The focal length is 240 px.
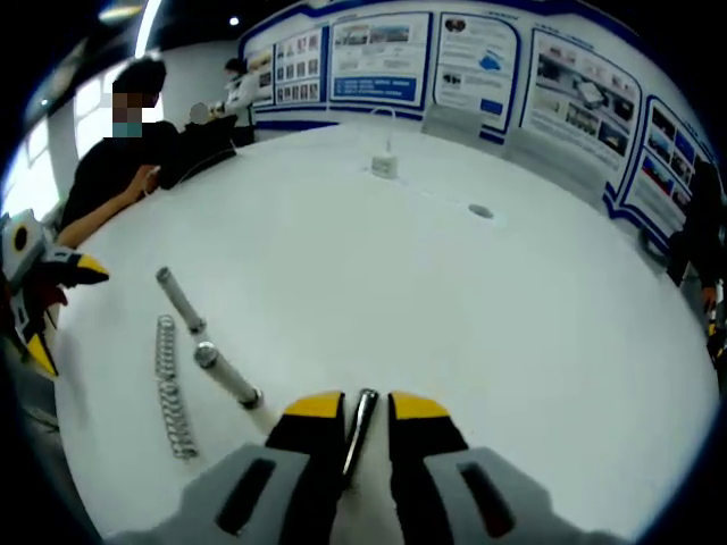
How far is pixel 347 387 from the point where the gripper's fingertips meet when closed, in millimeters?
17

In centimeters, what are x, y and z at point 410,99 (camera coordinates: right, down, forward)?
(39.7, -167.2, 171.0)

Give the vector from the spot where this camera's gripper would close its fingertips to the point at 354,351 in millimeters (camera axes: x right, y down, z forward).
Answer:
(-12, -16, 23)

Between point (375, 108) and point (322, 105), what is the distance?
31.91 inches

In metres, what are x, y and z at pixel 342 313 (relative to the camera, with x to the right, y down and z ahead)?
(-0.018, 0.024, 0.170)

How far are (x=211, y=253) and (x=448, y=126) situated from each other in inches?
74.55

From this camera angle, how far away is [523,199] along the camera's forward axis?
38.7 cm

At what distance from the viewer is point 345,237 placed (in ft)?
0.780

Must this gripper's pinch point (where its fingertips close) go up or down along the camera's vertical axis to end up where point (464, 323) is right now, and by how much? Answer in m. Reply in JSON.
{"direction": "up", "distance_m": 0.029}

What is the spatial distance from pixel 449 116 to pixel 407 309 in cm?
190.5

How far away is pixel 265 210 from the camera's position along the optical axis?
27.7 centimetres

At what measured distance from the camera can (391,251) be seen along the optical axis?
225 mm

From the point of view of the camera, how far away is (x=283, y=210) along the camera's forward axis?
276 mm

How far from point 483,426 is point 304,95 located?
11.302 feet

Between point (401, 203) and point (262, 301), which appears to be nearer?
point (262, 301)

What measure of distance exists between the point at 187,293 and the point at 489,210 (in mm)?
394

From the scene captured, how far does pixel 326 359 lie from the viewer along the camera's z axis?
0.471ft

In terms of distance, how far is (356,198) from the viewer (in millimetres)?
306

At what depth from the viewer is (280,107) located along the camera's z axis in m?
2.694

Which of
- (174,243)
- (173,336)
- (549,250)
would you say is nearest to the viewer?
(173,336)

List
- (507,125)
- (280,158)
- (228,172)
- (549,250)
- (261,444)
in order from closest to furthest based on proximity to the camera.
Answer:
(261,444), (549,250), (228,172), (280,158), (507,125)

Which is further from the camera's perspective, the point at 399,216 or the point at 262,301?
the point at 399,216

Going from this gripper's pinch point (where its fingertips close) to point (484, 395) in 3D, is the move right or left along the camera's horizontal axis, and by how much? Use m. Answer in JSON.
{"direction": "right", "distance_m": 0.071}

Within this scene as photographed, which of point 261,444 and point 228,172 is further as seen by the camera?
point 228,172

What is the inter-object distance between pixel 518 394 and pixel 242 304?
21.4cm

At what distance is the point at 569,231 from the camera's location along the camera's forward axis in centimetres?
31.9

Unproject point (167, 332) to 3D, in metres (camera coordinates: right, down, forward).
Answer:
(-0.153, 0.040, 0.132)
